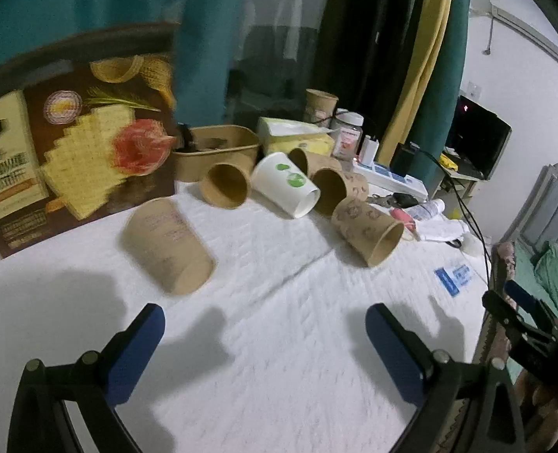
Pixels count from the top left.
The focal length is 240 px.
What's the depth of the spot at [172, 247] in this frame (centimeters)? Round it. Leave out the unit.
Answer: 20
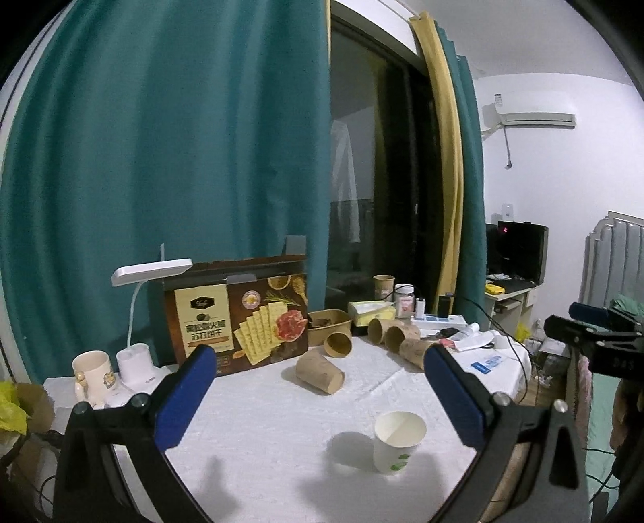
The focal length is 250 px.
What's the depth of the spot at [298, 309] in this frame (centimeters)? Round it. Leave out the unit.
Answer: 60
